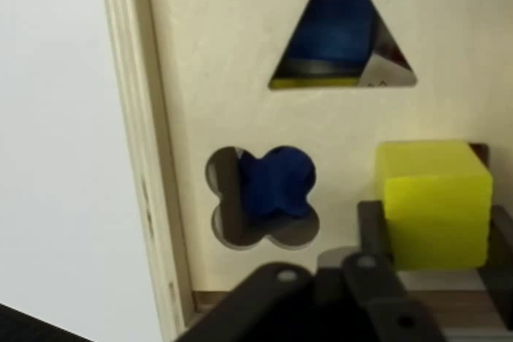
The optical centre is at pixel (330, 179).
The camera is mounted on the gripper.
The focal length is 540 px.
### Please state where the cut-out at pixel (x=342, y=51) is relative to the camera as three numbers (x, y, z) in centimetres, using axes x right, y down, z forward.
0.5, -6.0, 25.4

